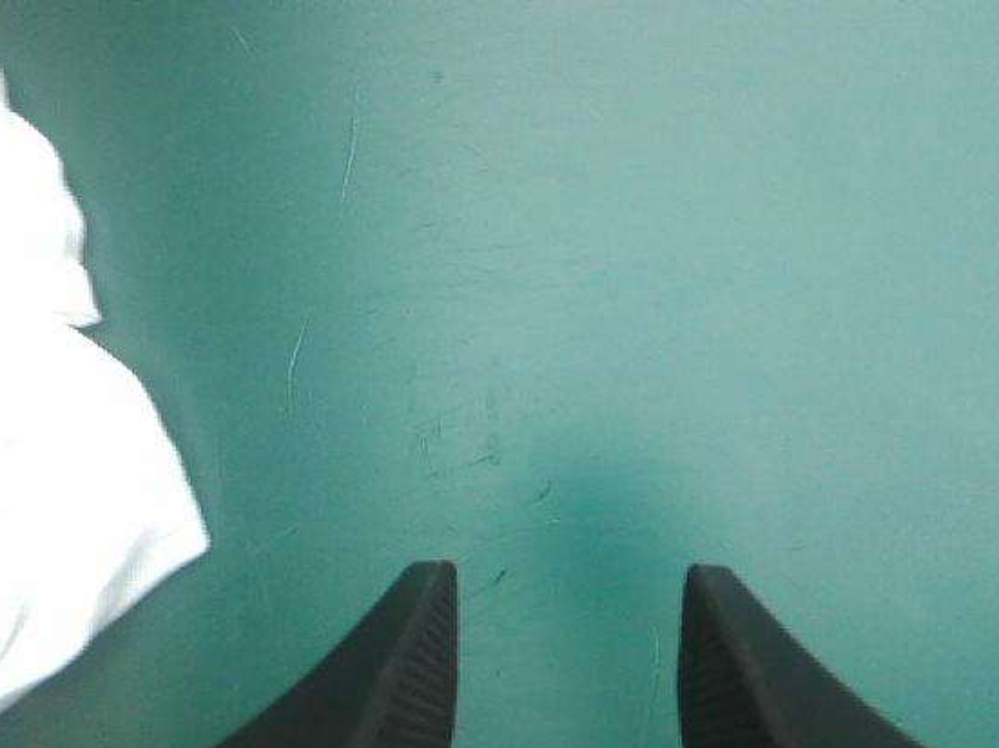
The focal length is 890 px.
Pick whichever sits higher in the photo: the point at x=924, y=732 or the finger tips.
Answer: The finger tips
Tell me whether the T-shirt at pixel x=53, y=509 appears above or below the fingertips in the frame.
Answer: Above
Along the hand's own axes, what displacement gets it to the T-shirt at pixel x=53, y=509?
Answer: Left by 16.8 centimeters, then down by 6.8 centimeters, then forward by 16.1 centimeters
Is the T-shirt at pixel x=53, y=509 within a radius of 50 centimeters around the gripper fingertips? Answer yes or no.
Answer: Yes
